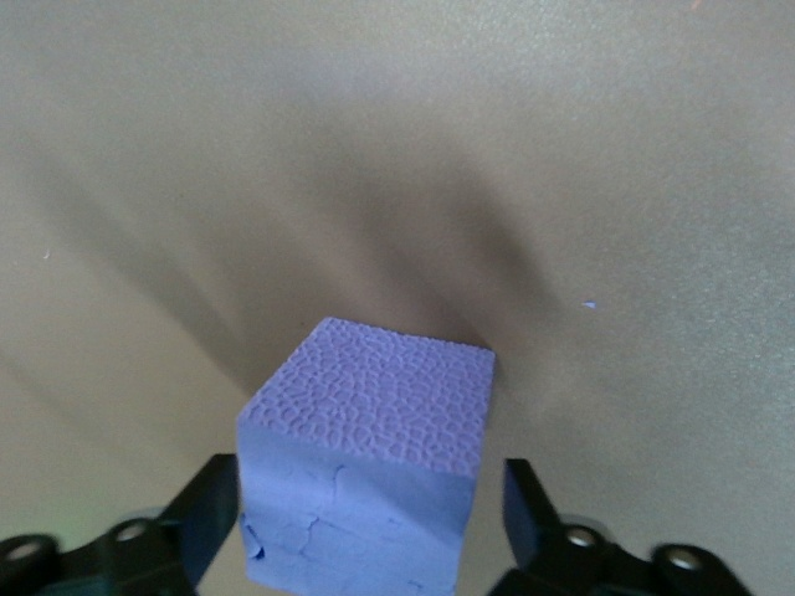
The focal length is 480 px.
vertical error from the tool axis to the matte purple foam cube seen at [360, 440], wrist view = 1.3 in up
